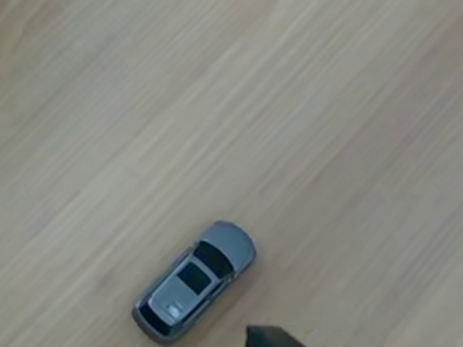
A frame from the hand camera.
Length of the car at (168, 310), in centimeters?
7 cm

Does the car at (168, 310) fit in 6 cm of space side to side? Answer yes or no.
yes

